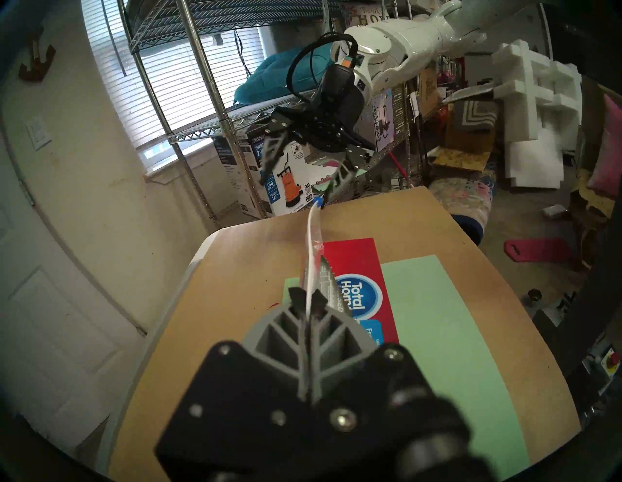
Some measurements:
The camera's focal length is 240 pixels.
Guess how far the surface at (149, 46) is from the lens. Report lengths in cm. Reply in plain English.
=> Depth: 67.2 centimeters.
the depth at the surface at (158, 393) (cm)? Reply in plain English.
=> Roughly 23.6 centimeters from the viewpoint.
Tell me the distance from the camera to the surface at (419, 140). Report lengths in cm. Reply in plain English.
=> 154.0 centimeters, roughly.
